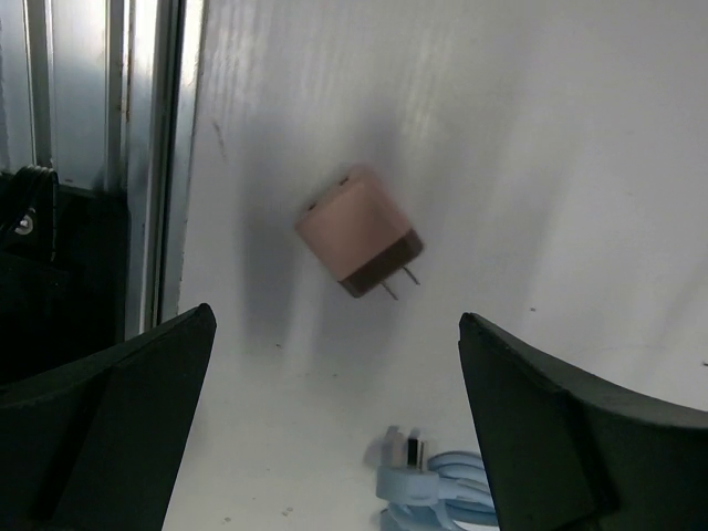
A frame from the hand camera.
The depth of the spot at pixel column 646, row 372 is 25.9cm.
Relative to the spot at pixel column 201, row 163, the spot at pixel column 676, row 302 is further back by 4.7cm.
The depth of the spot at pixel column 540, row 27 is 17.9cm.
The real-world distance between the spot at pixel column 676, row 302 and the spot at pixel column 684, row 126 is approximately 9.8cm.
A straight line from the spot at pixel column 201, row 163 to the spot at pixel column 540, row 27 would be 15.6cm long.
Seen from the camera, the spot at pixel column 684, row 126 lies at a depth of 20.0cm.
